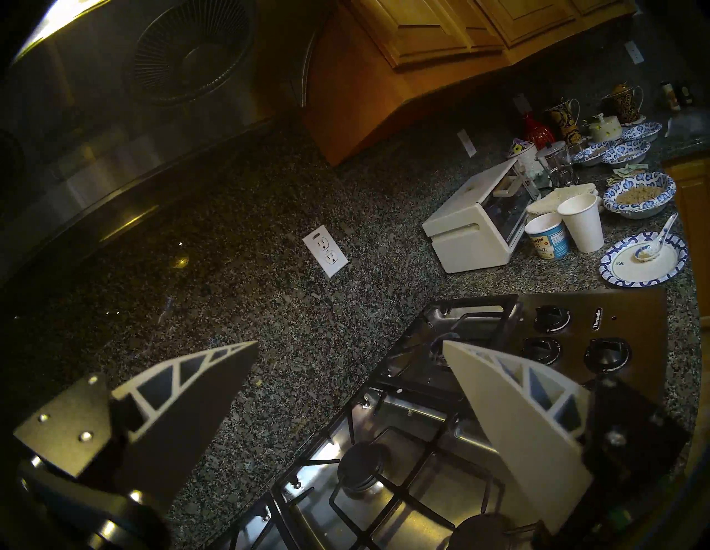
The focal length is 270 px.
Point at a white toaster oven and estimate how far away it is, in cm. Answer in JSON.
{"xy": [477, 228], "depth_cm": 68.4}
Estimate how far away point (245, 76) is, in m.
0.44
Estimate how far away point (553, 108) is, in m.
1.11
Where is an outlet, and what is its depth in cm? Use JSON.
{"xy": [319, 241], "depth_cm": 64.2}
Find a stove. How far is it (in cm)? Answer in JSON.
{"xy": [405, 470], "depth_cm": 36.1}
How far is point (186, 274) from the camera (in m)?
0.49
